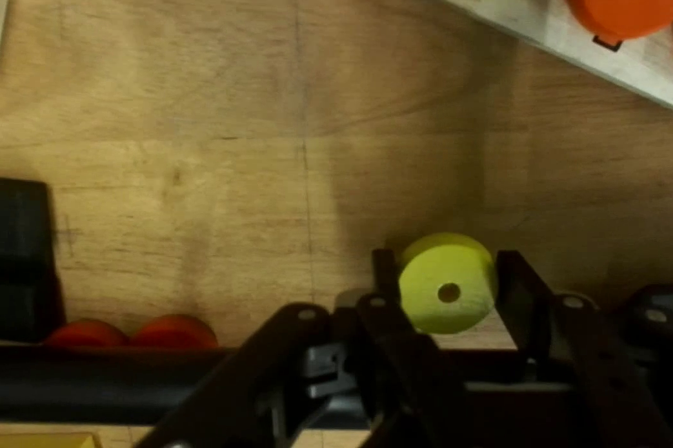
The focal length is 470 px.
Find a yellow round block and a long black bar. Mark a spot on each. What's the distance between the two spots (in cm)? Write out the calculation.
Yellow round block: at (470, 281), depth ≈ 15.8 cm
Long black bar: at (109, 384), depth ≈ 17.5 cm
Gap in the image plane ≈ 13.5 cm
Depth gap = 17.5 − 15.8 = 1.7 cm
Straight-line distance = √(gap in the image plane² + depth gap²) = √(13.5² + 1.7²) = 13.6 cm
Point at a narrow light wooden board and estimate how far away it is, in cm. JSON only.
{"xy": [657, 71], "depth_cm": 15.3}
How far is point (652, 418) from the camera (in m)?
0.077
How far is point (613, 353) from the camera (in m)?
0.097
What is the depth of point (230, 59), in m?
0.167
